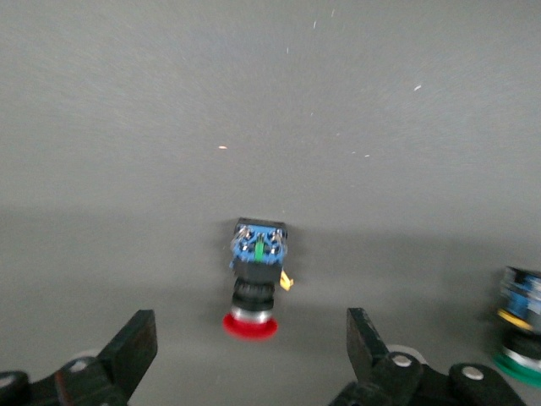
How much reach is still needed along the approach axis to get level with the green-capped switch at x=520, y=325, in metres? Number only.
0.064
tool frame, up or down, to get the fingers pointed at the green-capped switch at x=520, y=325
down
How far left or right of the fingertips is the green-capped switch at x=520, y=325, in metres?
right by 0.185
